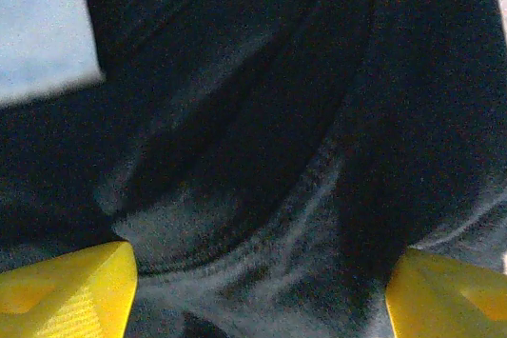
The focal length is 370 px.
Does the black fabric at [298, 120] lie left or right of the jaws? Right
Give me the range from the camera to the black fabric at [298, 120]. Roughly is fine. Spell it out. Four inches
